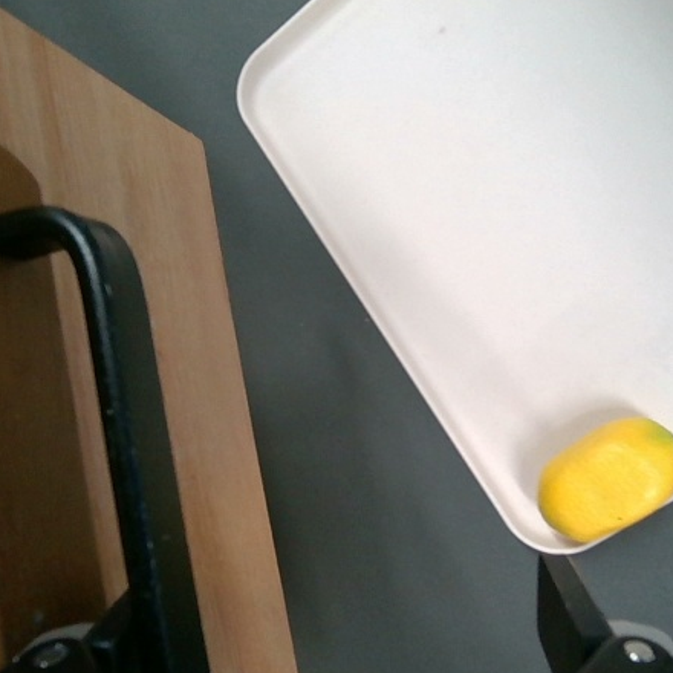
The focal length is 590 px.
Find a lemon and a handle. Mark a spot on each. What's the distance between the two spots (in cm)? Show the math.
Lemon: pixel (618, 473), depth ≈ 30.4 cm
Handle: pixel (40, 231), depth ≈ 13.1 cm
Offset in the image plane ≈ 21.3 cm
Depth offset = 30.4 - 13.1 = 17.3 cm
Straight-line distance = sqrt(offset in the image plane^2 + depth offset^2) = sqrt(21.3^2 + 17.3^2) = 27.4 cm
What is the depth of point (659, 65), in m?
0.33
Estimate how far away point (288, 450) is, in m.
0.41
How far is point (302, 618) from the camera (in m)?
0.41
